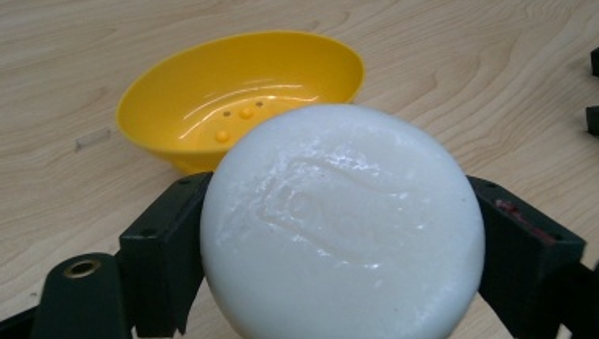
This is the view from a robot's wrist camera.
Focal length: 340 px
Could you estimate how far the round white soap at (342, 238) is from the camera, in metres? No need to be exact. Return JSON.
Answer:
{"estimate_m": 0.07}
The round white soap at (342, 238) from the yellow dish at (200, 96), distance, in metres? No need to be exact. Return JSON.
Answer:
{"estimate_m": 0.15}
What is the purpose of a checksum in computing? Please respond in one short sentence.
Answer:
A checksum is used to detect errors in stored or transmitted data.
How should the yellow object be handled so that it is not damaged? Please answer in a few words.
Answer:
Grip its rim gently, without squeezing
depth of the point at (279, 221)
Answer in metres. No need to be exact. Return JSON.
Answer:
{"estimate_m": 0.07}
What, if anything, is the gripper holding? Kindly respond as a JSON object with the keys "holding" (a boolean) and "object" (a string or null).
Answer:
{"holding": true, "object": "round white bar of soap"}
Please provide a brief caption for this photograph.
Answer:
Gripper and items on a wooden surface
